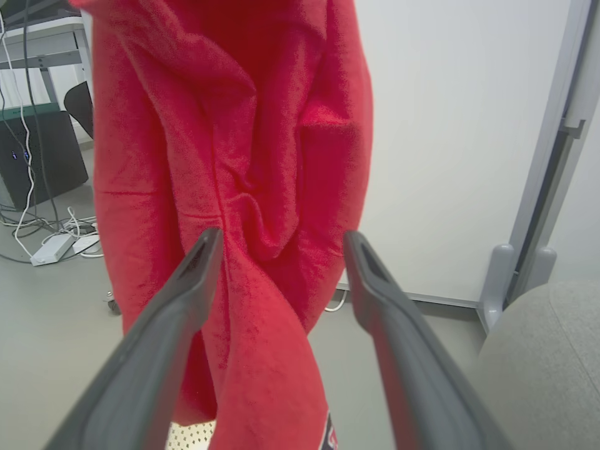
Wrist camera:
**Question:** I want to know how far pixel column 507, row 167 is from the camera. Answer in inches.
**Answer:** about 23.8 in

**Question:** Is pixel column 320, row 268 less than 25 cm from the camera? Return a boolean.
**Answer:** true

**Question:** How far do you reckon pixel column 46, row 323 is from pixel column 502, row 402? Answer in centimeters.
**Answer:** about 105.4 cm

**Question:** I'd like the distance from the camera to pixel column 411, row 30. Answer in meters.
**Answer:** about 0.545 m

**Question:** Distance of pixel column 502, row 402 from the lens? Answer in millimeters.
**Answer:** about 366 mm

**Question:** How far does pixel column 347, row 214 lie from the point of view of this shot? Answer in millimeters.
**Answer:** about 143 mm

